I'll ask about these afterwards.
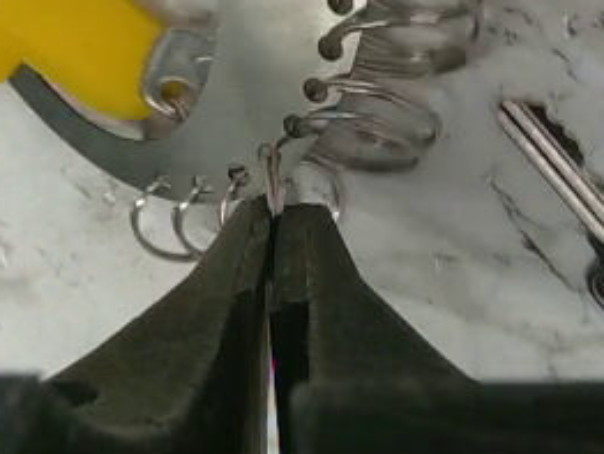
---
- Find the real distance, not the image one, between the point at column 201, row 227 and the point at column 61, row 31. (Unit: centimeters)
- approx. 5.0 cm
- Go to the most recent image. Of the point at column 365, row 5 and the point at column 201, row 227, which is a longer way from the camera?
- the point at column 201, row 227
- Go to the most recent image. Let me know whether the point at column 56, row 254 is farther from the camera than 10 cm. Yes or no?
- yes
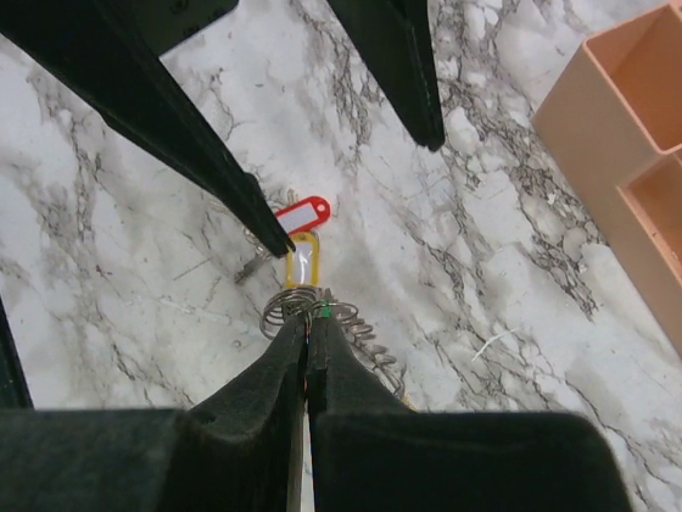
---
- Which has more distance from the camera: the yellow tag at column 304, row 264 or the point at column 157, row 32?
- the yellow tag at column 304, row 264
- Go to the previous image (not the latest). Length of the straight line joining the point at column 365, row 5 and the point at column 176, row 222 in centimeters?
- approx. 6.9 cm
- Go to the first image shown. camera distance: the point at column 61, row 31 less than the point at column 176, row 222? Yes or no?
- yes
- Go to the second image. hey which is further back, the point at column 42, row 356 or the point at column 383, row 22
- the point at column 42, row 356
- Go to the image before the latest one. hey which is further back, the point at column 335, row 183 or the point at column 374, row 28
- the point at column 335, row 183
